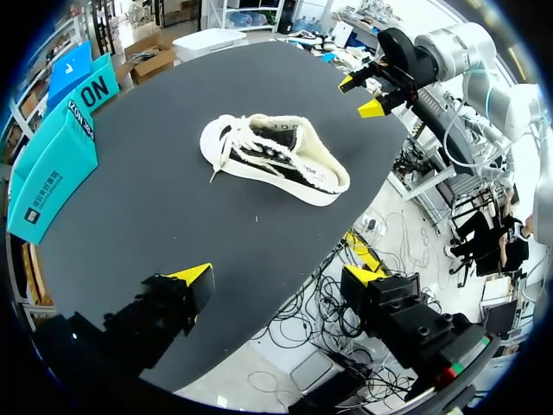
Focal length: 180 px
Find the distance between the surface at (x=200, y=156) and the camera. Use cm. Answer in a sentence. Relative to the camera, the surface at (x=200, y=156) sits at a depth of 30.4 centimeters.
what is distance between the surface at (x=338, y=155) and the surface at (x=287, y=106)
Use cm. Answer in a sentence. The distance from the surface at (x=338, y=155) to the surface at (x=287, y=106) is 16.8 centimeters.
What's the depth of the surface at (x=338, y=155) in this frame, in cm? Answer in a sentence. Along the camera's viewing axis, the surface at (x=338, y=155) is 36.6 centimeters out.
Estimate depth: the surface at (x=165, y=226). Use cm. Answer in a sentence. The camera sees the surface at (x=165, y=226) at a depth of 25.0 centimeters.
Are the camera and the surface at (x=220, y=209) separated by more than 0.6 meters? No.
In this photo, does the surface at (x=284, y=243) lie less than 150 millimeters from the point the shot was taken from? No.
